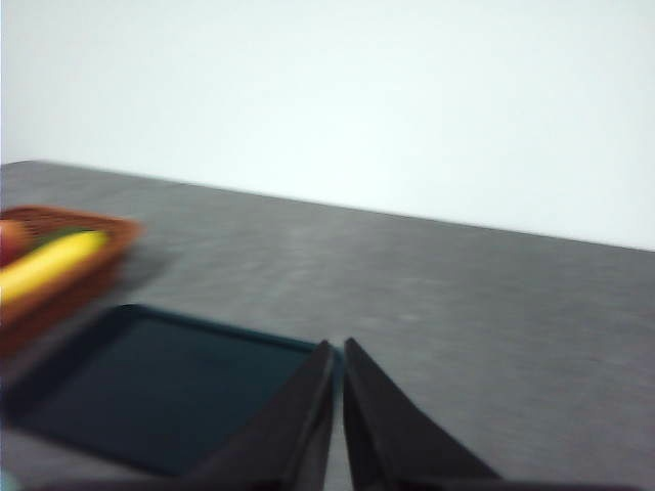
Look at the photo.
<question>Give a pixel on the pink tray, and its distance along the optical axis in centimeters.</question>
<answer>I'd need a view that shows the pink tray, and this one doesn't.</answer>
<question>Report the depth value at the spot at pixel (485, 313). Measure in centimeters.</question>
<answer>Approximately 51.2 centimeters</answer>
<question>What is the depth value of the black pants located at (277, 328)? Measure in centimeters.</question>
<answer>No black pants in view, so I can't say.</answer>
